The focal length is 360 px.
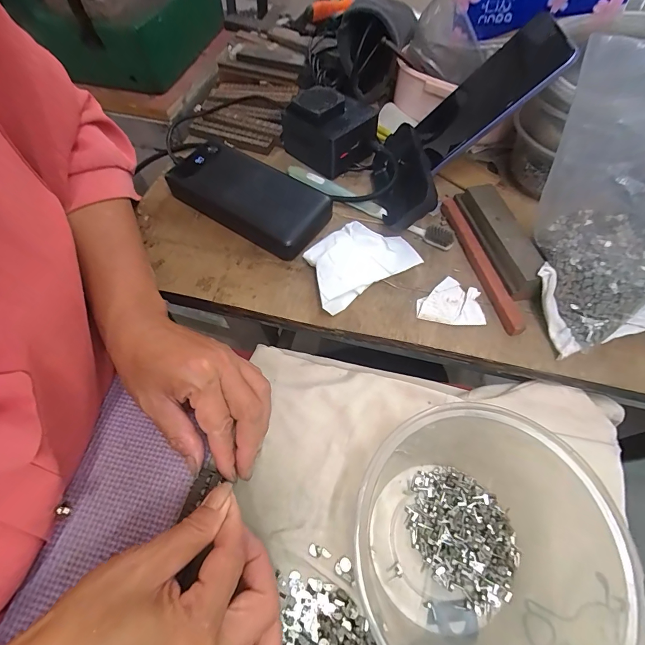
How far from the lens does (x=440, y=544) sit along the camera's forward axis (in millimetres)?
242

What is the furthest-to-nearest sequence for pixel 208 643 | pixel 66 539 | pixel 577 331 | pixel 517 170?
1. pixel 517 170
2. pixel 577 331
3. pixel 66 539
4. pixel 208 643

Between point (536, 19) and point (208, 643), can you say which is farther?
point (536, 19)

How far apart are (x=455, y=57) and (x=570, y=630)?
48.7 cm

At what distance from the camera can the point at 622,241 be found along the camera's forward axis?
1.001 ft

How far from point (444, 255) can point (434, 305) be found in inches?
2.54

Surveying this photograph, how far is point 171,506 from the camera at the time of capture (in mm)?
250

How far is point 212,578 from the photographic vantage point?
0.181 metres

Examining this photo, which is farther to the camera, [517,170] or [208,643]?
[517,170]

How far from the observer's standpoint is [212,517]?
8.16 inches

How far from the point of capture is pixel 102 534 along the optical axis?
24.2 cm

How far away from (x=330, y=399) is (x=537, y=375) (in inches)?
6.46

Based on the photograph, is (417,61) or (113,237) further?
(417,61)

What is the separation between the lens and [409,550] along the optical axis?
243 millimetres

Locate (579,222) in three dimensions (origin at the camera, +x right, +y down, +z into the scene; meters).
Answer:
(0.223, -0.087, 0.311)

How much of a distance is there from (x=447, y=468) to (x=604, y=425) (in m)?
0.134

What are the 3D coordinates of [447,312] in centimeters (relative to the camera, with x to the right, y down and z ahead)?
(10.2, -0.8, 29.4)

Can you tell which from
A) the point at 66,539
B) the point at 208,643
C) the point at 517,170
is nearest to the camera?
the point at 208,643

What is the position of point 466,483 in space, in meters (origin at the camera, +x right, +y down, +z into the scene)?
(0.105, 0.117, 0.260)

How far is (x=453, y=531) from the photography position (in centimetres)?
24.5

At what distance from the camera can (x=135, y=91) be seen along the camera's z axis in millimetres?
513

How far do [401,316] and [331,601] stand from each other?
8.00 inches

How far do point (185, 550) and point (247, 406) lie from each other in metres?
0.086
